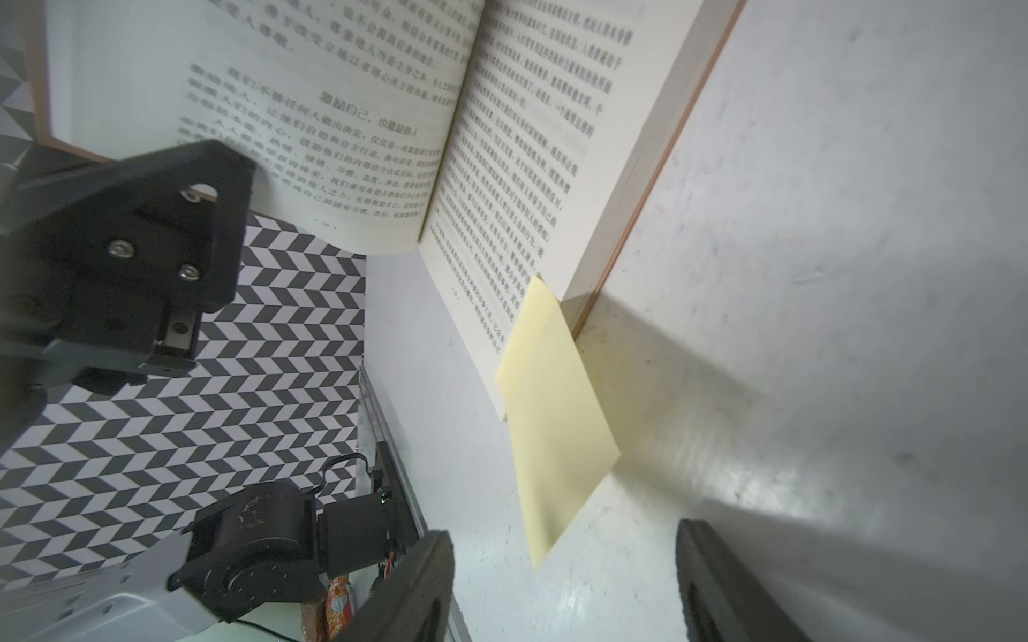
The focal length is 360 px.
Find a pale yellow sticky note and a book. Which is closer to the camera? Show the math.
Pale yellow sticky note: pixel (565, 449), depth ≈ 11.4 cm
Book: pixel (466, 130), depth ≈ 18.0 cm
Compare the depths: 11.4 < 18.0
Closer to the camera: pale yellow sticky note
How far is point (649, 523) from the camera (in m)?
0.106
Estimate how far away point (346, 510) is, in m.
0.345
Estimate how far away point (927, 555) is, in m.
0.060
